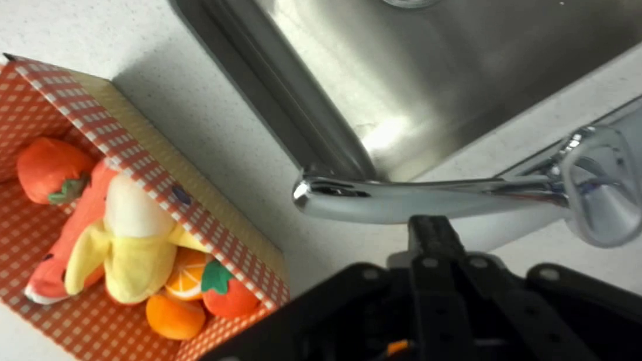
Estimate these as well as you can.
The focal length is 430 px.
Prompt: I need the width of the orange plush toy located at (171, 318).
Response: 54 millimetres

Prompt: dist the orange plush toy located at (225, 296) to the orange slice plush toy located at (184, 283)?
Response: 54 millimetres

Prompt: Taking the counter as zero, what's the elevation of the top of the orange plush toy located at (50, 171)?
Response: 61 millimetres

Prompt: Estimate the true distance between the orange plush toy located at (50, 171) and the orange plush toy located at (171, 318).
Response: 161 millimetres

